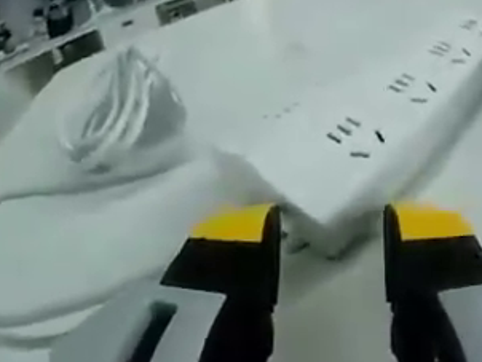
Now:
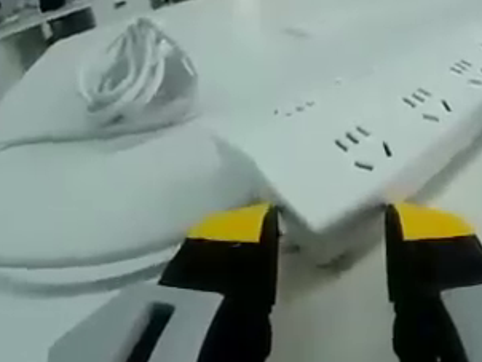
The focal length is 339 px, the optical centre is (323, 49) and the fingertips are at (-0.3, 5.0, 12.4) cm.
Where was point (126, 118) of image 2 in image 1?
[112, 165]
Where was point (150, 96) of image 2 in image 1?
[135, 137]
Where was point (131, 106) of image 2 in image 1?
[116, 149]
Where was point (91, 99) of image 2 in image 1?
[73, 147]
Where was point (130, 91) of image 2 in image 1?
[112, 135]
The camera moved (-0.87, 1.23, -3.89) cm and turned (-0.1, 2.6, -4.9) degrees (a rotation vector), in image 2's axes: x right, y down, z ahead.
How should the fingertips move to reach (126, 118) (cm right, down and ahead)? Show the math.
Same point in image 1: (112, 165)
Lens distortion: too large to triangulate
Depth by eye ≈ 21.5 cm
Right of the camera ≈ -14.4 cm
Down from the camera ≈ 5.1 cm
Offset = (right, down, depth) − fingertips = (-14.4, 5.1, 21.5) − (-0.3, 5.0, 12.4) = (-14.1, 0.1, 9.1) cm
Between the fingers? no
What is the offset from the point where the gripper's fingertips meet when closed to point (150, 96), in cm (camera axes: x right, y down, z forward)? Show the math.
Same point in image 1: (135, 137)
Lens distortion: too large to triangulate
Depth by eye ≈ 22.3 cm
Right of the camera ≈ -12.6 cm
Down from the camera ≈ 3.5 cm
Offset = (right, down, depth) − fingertips = (-12.6, 3.5, 22.3) − (-0.3, 5.0, 12.4) = (-12.3, -1.5, 9.9) cm
Between the fingers? no
